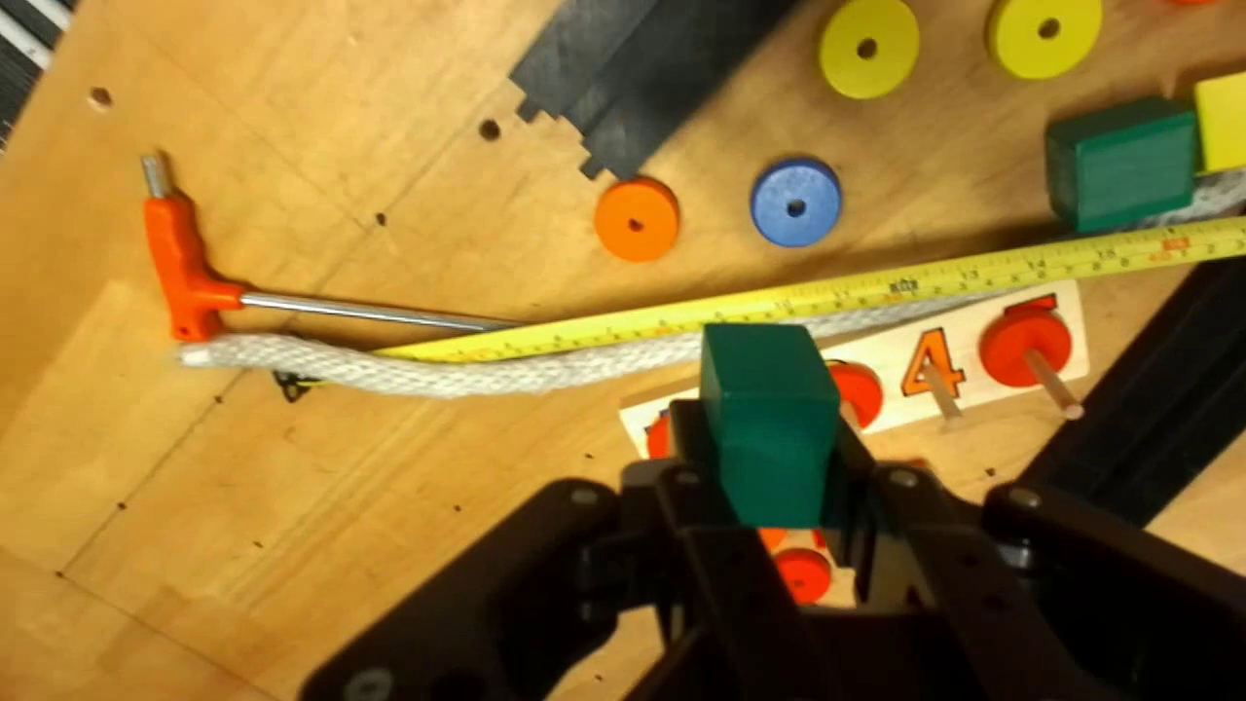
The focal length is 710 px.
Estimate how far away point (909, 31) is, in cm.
26.4
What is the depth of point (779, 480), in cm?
14.9
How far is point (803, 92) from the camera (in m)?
0.288
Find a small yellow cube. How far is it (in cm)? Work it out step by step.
Position in the image: (1213, 132)
Endpoints: (1220, 78), (1220, 170)
Apparent span = 170 - 78 = 92 px
Physical span: about 3.3 cm
Depth = focal length * physical span / apparent span = 710 * 3.3 / 92 = 25.5 cm
